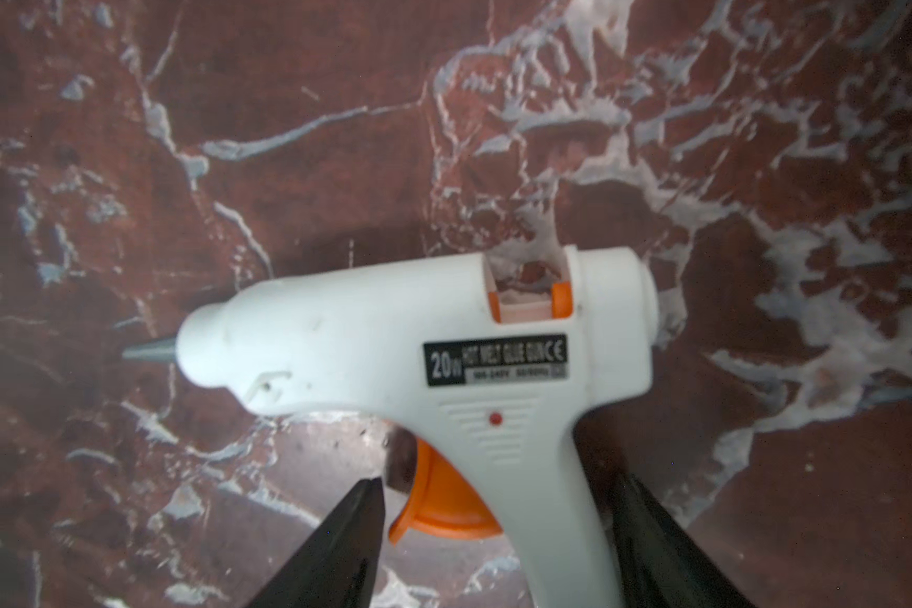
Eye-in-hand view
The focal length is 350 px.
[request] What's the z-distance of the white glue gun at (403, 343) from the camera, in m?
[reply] It's 0.072 m away.
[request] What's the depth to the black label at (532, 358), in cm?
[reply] It's 7.0 cm away.
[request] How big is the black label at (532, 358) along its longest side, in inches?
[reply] I make the black label at (532, 358) about 1.1 in.
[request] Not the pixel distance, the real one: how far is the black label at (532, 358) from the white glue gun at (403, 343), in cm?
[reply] Best guess: 2.6 cm.
